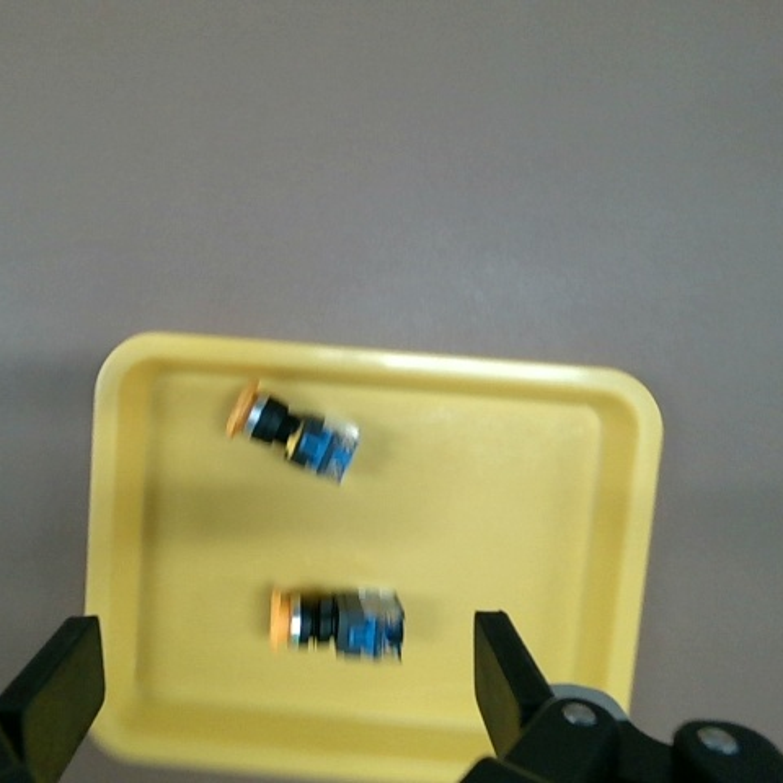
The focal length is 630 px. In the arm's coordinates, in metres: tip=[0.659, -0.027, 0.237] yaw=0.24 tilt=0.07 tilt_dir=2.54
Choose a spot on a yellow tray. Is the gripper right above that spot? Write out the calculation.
Yellow tray: at (498, 490)
Where the gripper would land: (325, 474)
Offset right in the picture: about 0.107 m
Offset up in the picture: about -0.017 m
Picture right, in the arm's axes = (cos(yaw), sin(yaw)) = (cos(0.24), sin(0.24)) = (0.971, 0.238)
Picture up, in the arm's axes = (-sin(yaw), cos(yaw)) = (-0.238, 0.971)
Move = offset right * picture right + offset up * picture up = 0.107 * (0.971, 0.238) + (-0.017) * (-0.238, 0.971) = (0.108, 0.009) m
Target = tip + move = (0.659, -0.027) + (0.108, 0.009) = (0.767, -0.018) m
Length of the move = sqrt(0.108^2 + 0.009^2) = 0.108 m
Lined up (within 0.02 m)? 0.108 >= 0.02, so no
